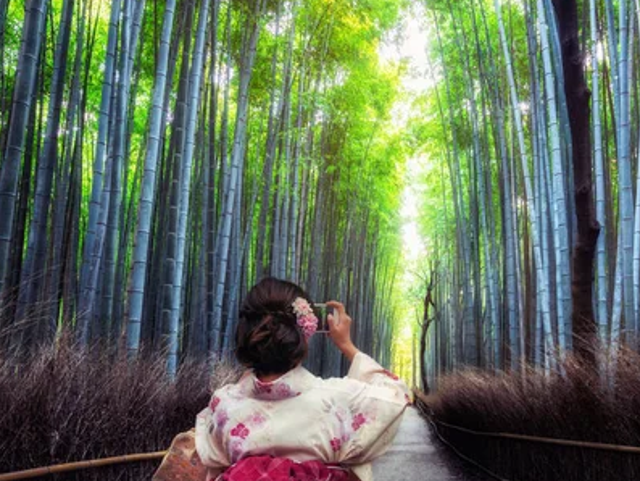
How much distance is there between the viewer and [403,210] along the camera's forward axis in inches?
722

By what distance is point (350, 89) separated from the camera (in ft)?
29.5

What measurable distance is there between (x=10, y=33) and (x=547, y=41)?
531 centimetres

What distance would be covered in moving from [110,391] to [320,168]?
23.8ft

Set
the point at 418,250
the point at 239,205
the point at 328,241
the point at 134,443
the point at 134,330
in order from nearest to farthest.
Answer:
the point at 134,443
the point at 134,330
the point at 239,205
the point at 328,241
the point at 418,250

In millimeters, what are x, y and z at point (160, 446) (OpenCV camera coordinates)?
(-756, 981, 3250)

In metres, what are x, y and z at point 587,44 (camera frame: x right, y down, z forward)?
(2.40, -1.76, 5.88)

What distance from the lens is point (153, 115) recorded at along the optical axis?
13.0 feet

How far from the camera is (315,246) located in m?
9.47

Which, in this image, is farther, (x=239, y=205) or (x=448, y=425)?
(x=448, y=425)

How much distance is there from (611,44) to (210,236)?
339 centimetres

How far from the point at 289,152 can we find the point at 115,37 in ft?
11.2

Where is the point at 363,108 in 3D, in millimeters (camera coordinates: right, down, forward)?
(621, -1845, 9477)

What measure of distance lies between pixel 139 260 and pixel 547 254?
10.7ft

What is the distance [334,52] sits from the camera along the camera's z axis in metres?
8.40

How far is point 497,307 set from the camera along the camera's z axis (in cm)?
743

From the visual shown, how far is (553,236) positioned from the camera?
545cm

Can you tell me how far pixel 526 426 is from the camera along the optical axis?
4509mm

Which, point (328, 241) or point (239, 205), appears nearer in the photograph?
point (239, 205)

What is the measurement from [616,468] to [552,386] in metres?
0.72

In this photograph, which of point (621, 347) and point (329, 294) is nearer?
point (621, 347)

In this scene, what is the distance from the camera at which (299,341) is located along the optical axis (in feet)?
4.07

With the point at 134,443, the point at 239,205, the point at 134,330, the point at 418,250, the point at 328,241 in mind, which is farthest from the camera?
the point at 418,250
